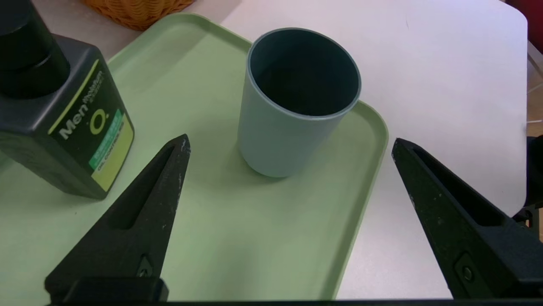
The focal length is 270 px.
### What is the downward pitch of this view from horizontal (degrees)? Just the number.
61

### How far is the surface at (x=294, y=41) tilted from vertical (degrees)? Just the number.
8

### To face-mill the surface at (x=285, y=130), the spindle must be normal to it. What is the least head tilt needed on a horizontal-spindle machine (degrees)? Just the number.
5

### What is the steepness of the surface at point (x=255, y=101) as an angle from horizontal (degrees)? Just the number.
87

